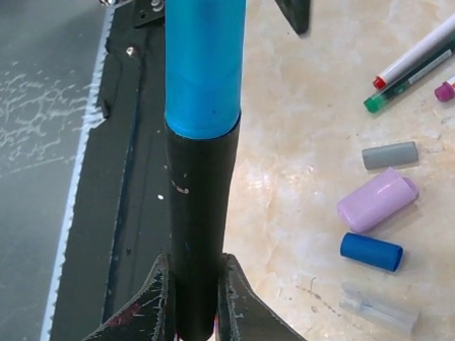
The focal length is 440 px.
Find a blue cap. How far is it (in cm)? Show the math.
Location: (381, 254)
Edge pixels: (341, 242), (400, 260)
Size in the image = sqrt((400 - 341)^2 + (260 - 242)^2) = 62 px
Actual size: about 3.3 cm
Distance from the camera = focal length * actual size / size in the image = 440 * 3.3 / 62 = 23.4 cm
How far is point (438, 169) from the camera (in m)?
0.26
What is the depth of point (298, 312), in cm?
26.6
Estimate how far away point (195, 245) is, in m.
0.11
